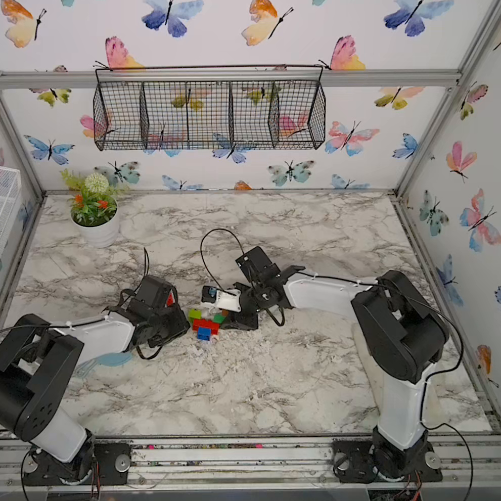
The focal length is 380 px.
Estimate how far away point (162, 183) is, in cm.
125.2
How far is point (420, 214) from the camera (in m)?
1.18
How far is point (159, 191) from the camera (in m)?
1.27
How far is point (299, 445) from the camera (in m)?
0.79
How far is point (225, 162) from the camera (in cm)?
118.8
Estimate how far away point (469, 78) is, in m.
0.94
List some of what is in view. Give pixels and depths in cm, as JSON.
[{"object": "black wire basket", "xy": [215, 106], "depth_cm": 99.0}, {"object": "white flower pot", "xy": [99, 235], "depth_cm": 104.6}, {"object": "green artificial plant", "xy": [93, 202], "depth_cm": 98.8}, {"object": "aluminium base rail", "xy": [476, 461], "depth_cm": 77.0}]
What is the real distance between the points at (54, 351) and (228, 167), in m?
0.85
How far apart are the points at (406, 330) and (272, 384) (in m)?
0.41
